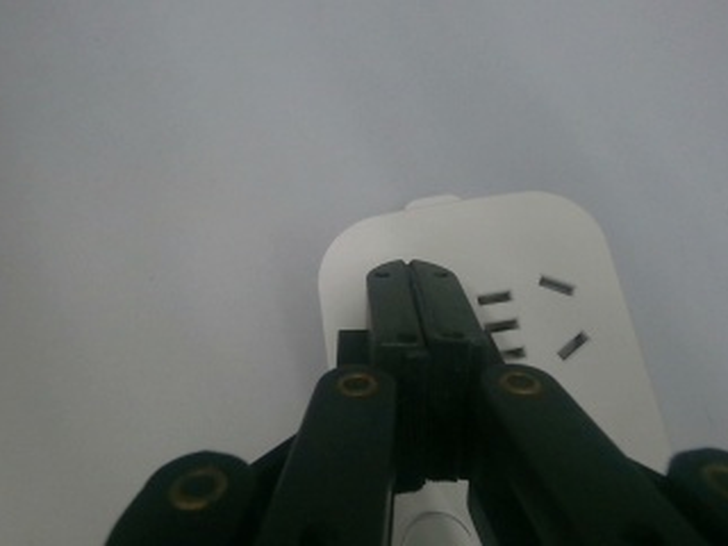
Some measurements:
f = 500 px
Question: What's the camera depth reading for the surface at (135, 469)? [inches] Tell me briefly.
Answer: Looks like 5.2 in.

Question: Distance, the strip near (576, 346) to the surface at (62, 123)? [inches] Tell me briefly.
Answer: That's roughly 6.7 in.

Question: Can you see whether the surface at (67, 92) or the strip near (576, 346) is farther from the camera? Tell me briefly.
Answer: The surface at (67, 92), it's more distant.

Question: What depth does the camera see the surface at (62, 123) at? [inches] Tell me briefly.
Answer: Looks like 6.4 in.

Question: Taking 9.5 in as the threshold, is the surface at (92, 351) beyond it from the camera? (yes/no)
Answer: no

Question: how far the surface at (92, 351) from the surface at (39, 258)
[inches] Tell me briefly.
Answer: I get 1.4 in.

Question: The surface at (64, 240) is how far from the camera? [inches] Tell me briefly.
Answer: I'd say 5.9 in.

